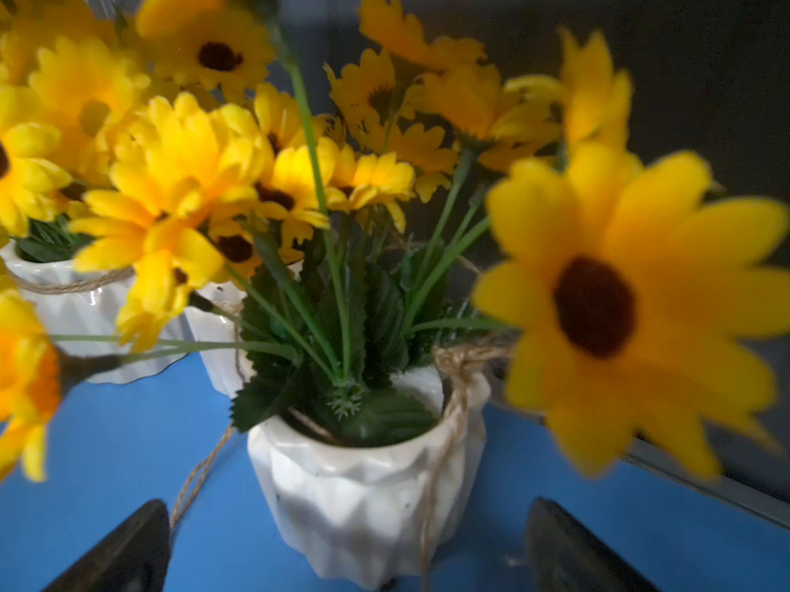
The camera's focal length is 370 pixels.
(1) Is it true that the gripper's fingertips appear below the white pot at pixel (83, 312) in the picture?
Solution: Yes.
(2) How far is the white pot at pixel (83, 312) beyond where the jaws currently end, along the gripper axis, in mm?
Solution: About 125 mm.
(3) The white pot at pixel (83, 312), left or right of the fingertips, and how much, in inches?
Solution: 6.2 in to the left.
